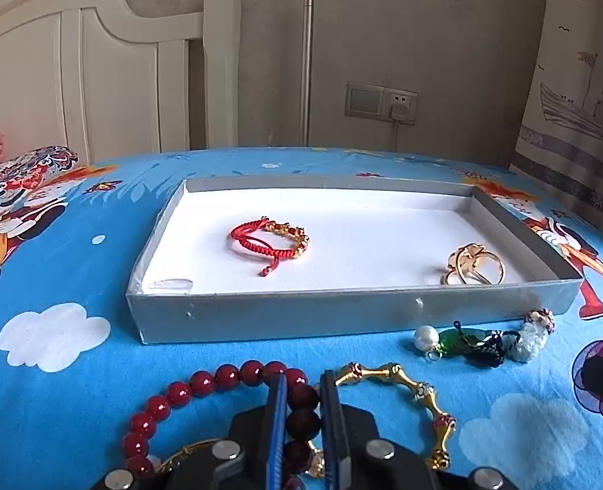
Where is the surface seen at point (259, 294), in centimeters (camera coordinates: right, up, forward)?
(-2.0, -2.3, 16.0)

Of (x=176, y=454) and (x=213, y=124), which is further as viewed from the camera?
(x=213, y=124)

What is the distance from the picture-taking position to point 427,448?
122 millimetres

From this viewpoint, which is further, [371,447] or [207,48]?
[207,48]

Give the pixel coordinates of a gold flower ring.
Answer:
(472, 264)

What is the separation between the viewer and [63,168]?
1.963 feet

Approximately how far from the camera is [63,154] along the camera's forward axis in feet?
2.080

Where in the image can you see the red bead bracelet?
(192, 386)

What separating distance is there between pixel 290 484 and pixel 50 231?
323mm

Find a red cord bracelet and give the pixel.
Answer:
(268, 238)

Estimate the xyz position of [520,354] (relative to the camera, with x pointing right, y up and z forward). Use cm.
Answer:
(12.3, -5.7, 16.2)

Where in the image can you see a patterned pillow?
[4,189]

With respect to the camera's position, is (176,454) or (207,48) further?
(207,48)

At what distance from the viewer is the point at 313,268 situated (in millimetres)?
233

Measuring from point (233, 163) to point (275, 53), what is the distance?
1.581 feet

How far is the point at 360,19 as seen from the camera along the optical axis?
70.8 centimetres

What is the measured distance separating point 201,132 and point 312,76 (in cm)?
30.4

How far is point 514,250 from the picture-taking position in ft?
0.885

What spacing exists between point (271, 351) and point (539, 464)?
5.76 inches

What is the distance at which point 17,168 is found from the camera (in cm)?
54.3

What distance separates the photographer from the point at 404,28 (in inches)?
27.88

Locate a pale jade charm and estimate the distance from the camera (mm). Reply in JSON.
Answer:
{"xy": [531, 340], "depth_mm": 165}

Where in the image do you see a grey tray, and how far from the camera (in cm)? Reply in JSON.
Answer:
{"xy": [338, 313], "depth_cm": 17.1}
